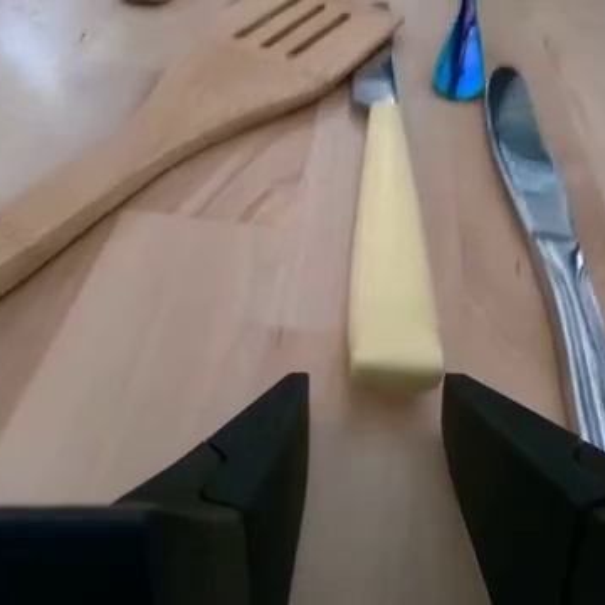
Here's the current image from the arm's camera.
### If a printed copy of the photo were rotated by 180 degrees once, where would the yellow-cream handle be, left or right?
Left.

### In a depth image where larger numbers mean farther from the camera, which would have the larger value, the yellow-cream handle or the silver blade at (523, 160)?
The silver blade.

### Which way do you tap the silver blade, left or right in this view, to open the gap between it and the yellow-cream handle?
Right.

### Facing the lens head-on, would the silver blade be off to your right or left?
Left.

### If a photographer sorted just the silver blade and the yellow-cream handle into near and far layers, would the silver blade go in the background or the foreground?
The background.

